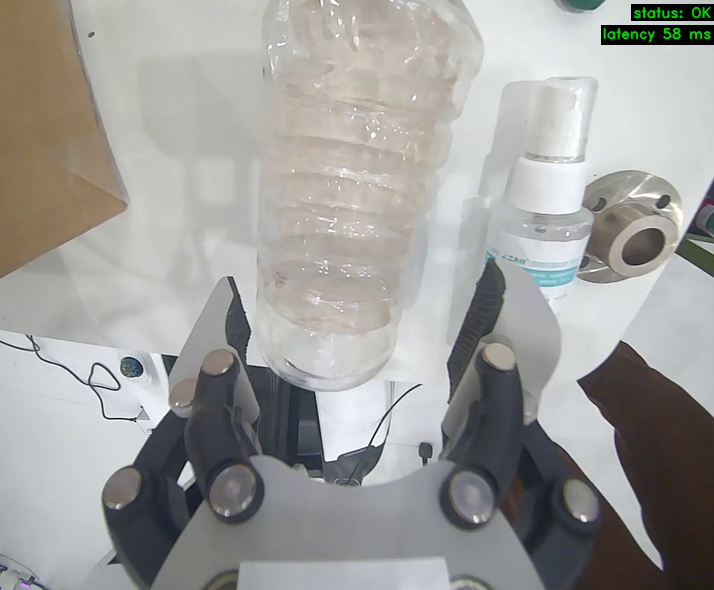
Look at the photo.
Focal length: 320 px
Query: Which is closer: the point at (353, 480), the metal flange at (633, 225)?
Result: Weighing the point at (353, 480) against the metal flange at (633, 225) for camera distance, the nearer is the metal flange at (633, 225).
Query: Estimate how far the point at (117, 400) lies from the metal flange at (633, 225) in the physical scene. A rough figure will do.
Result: As the crow flies, the metal flange at (633, 225) to the point at (117, 400) is 169 cm.
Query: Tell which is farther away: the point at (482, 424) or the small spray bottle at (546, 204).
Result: Of the point at (482, 424) and the small spray bottle at (546, 204), the one sitting further away is the small spray bottle at (546, 204).
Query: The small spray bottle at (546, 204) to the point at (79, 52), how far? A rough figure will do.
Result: The distance of the small spray bottle at (546, 204) from the point at (79, 52) is about 21 cm.
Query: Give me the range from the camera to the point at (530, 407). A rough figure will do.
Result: The point at (530, 407) has a depth from the camera of 8 cm.
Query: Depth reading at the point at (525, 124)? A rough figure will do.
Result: The estimated depth of the point at (525, 124) from the camera is 13 cm.
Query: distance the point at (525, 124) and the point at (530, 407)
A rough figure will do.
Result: Measured point to point, the point at (525, 124) and the point at (530, 407) are 12 cm apart.
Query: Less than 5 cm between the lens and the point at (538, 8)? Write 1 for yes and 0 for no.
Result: 0
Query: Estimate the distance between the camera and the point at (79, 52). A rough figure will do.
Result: The picture puts the point at (79, 52) at a depth of 12 cm.
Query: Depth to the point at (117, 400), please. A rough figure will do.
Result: The point at (117, 400) sits 129 cm from the camera.
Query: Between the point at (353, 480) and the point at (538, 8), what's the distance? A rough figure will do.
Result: The real-world distance between the point at (353, 480) and the point at (538, 8) is approximately 85 cm.
